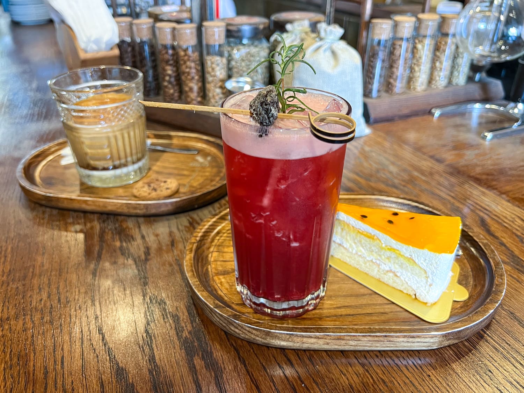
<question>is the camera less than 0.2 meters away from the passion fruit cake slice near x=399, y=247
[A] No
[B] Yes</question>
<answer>A</answer>
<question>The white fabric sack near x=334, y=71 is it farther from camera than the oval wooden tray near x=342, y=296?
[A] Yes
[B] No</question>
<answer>A</answer>
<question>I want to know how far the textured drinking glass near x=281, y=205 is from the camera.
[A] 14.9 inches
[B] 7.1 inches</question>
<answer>A</answer>
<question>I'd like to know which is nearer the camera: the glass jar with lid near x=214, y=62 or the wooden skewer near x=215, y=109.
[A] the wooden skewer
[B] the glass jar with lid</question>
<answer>A</answer>
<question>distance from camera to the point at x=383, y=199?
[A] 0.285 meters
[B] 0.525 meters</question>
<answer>B</answer>
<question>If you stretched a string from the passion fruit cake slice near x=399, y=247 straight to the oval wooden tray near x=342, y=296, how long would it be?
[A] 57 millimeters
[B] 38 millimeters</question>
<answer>A</answer>
